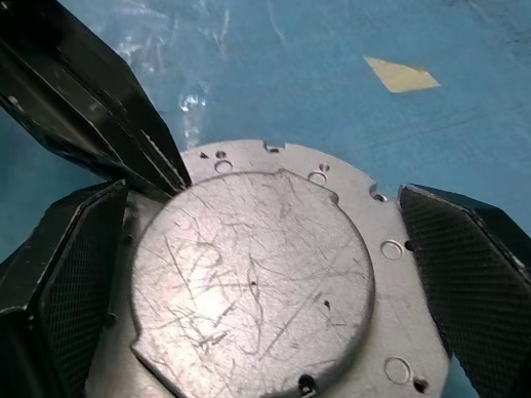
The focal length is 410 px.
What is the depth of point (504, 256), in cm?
6.6
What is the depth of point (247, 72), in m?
0.207
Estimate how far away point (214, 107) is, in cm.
19.3
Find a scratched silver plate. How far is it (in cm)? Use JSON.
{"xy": [270, 284], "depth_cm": 8.3}
